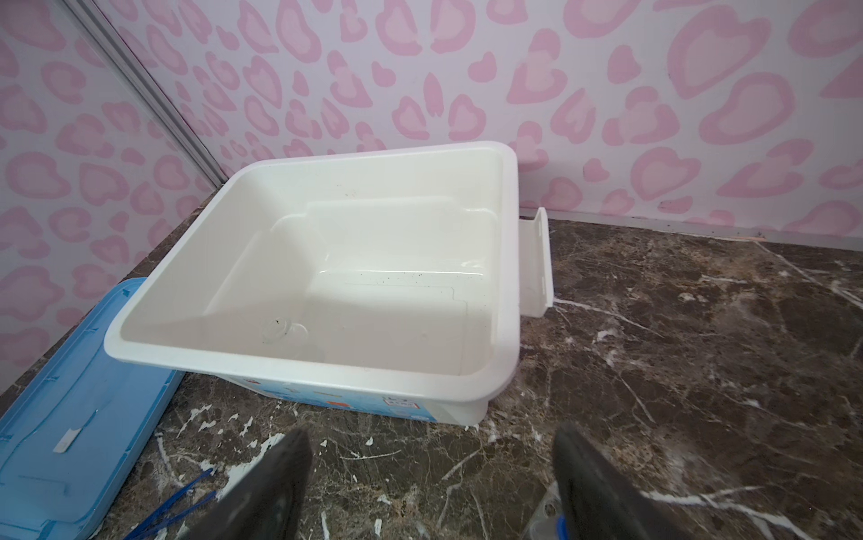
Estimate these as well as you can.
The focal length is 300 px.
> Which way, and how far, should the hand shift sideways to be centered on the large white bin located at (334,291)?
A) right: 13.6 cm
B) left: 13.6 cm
B) left: 13.6 cm
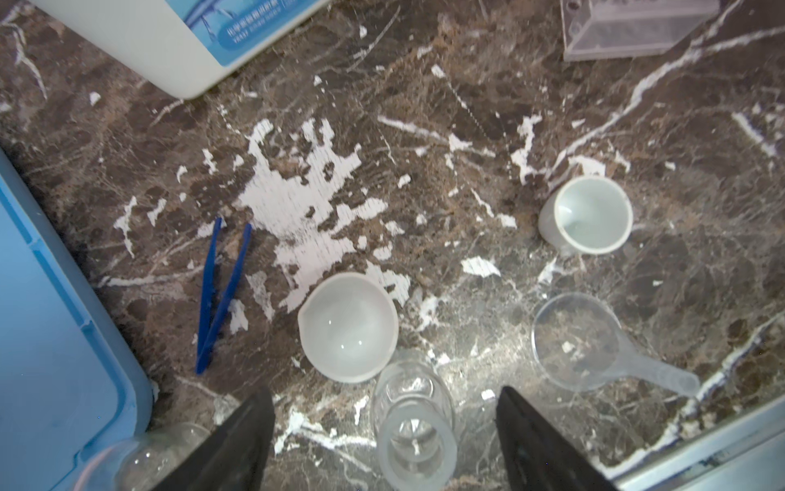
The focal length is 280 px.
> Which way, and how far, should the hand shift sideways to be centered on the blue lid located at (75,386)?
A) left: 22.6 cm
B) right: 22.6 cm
A) left: 22.6 cm
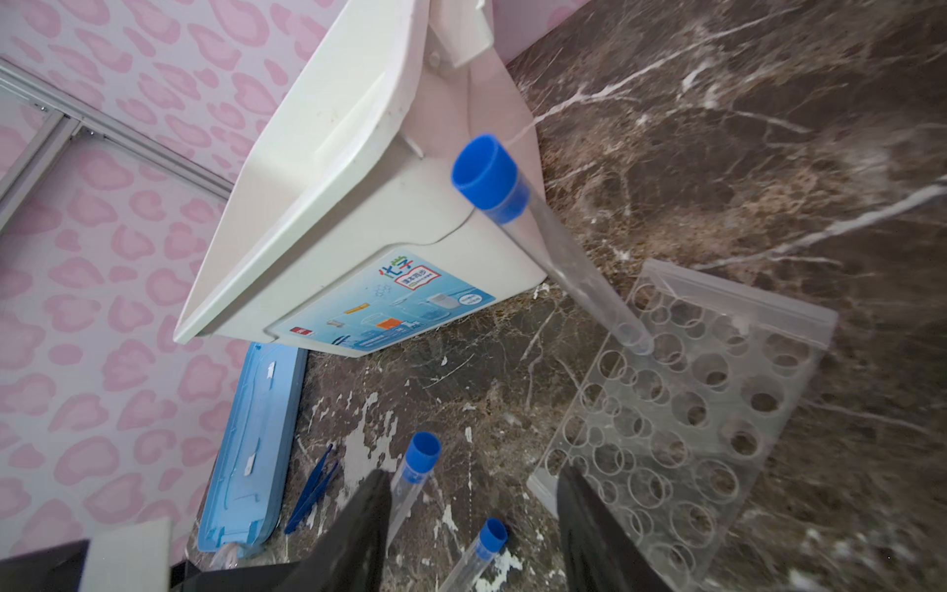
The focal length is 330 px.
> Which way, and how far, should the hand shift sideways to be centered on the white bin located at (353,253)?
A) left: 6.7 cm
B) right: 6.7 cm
A) left: 6.7 cm
